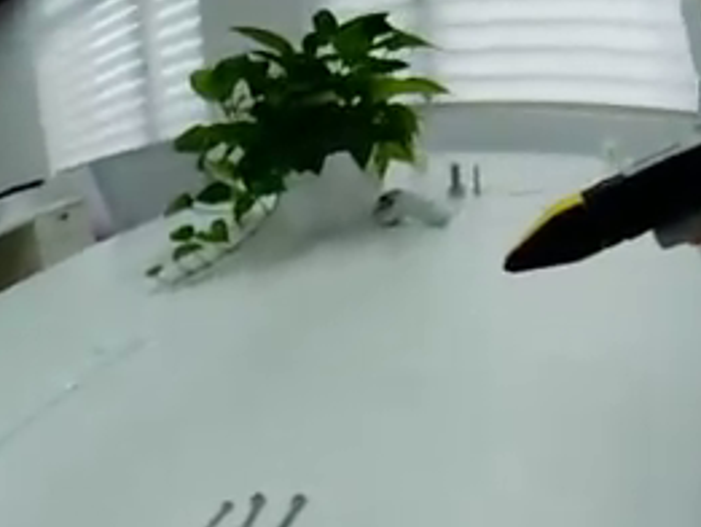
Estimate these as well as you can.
pixel column 329, row 203 observed depth: 87.1 cm
camera-to-pixel column 122, row 57 distance: 326.8 cm
pixel column 114, row 458 depth from viewpoint: 35.7 cm
nearer of pixel column 20, row 275 and pixel column 643, row 337: pixel column 643, row 337
camera-to-pixel column 363, row 393 distance: 39.6 cm
estimated depth of pixel column 76, row 345: 59.4 cm
